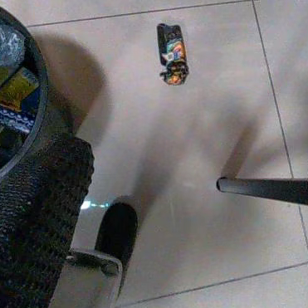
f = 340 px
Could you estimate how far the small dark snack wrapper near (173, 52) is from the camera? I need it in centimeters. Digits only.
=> 67.7
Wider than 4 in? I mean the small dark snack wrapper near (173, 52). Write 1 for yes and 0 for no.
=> 0
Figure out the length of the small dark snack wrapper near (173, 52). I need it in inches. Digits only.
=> 4.9
